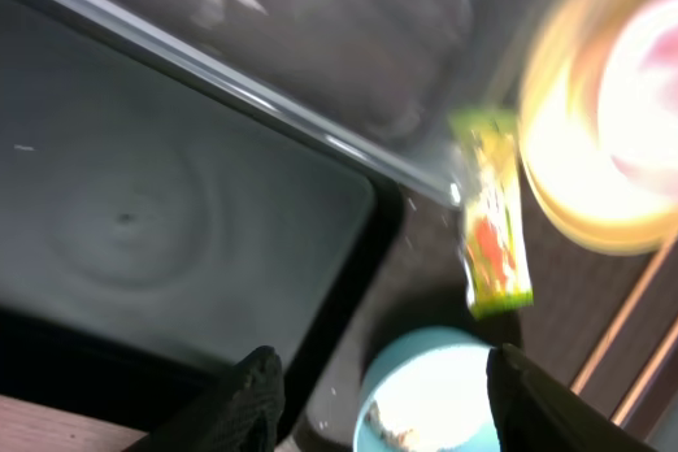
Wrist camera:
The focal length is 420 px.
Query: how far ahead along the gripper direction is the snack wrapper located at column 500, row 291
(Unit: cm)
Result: Close to 16.5cm.
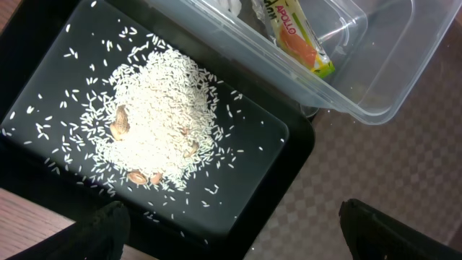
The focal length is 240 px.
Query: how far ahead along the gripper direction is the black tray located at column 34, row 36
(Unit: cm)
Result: Close to 14.6cm.
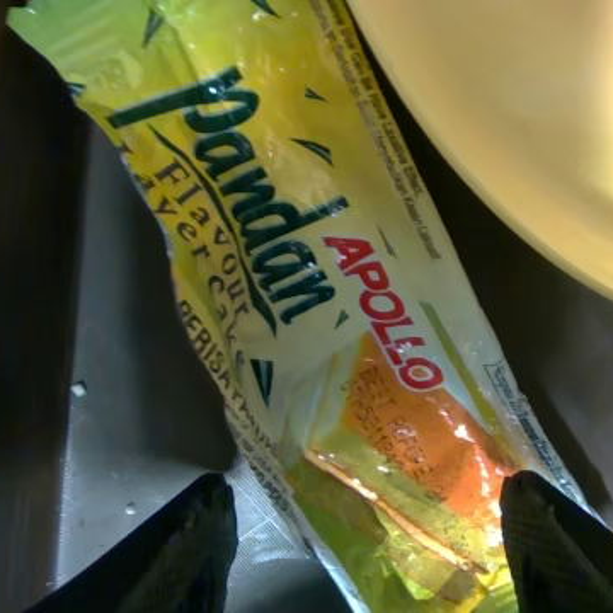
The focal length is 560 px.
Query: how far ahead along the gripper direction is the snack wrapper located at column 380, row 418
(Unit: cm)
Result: Close to 1.0cm.
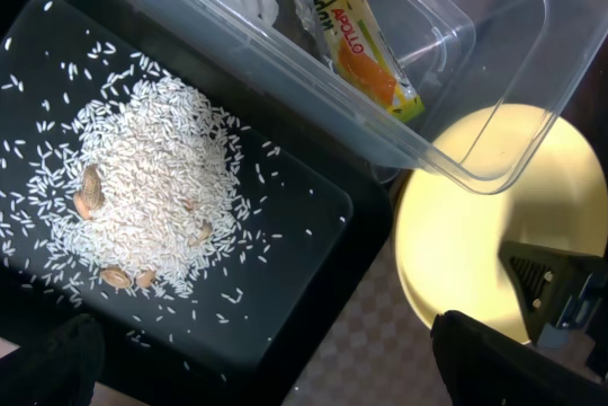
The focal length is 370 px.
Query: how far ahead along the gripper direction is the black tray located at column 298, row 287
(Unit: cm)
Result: Close to 14.3cm.
